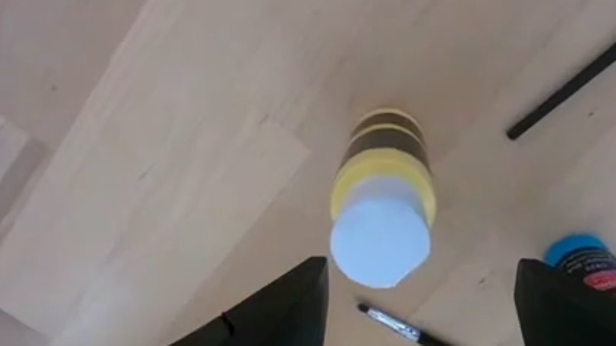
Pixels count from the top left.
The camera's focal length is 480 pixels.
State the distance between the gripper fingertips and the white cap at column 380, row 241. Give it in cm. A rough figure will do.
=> 2 cm
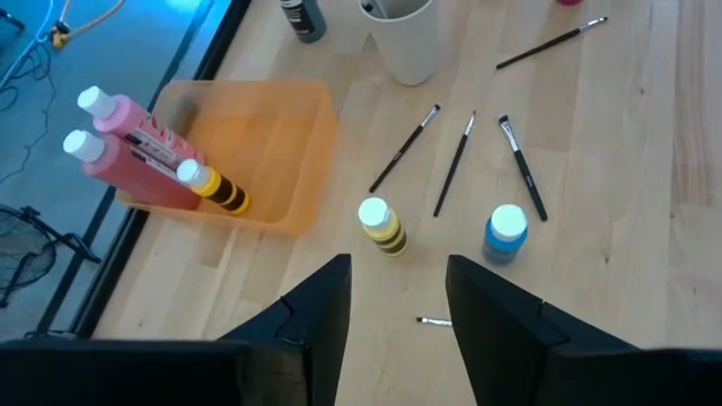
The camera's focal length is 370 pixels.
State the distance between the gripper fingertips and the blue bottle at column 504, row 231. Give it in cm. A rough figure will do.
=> 20 cm
